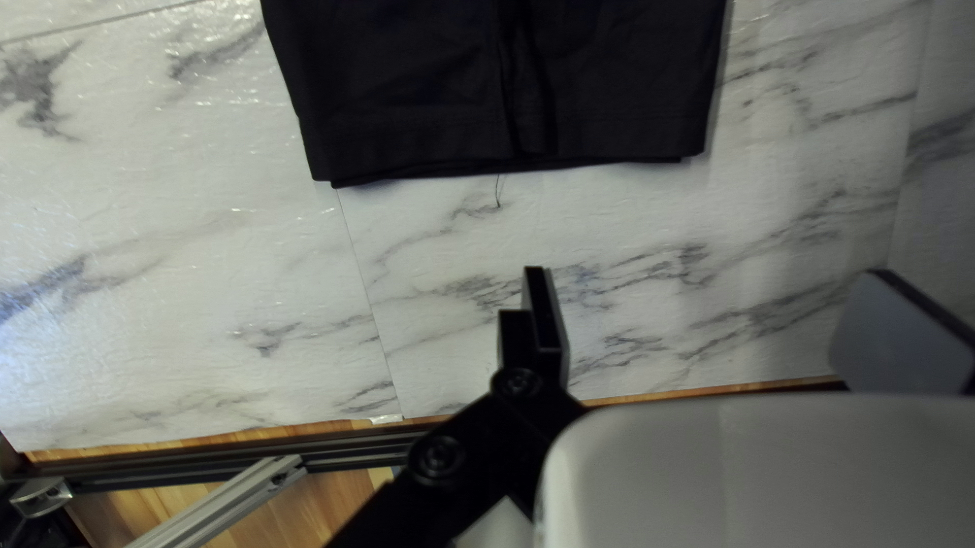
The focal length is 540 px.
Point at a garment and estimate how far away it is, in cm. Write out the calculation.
Position in the image: (445, 86)
Edge pixels: (290, 93), (711, 93)
Apparent size = 711 - 290 = 421 px
Real size ~ 20.5 cm
Distance = focal length * real size / apparent size = 540 * 20.5 / 421 = 26.3 cm
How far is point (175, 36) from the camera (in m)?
0.272
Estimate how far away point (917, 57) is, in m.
0.262
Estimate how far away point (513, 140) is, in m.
0.269
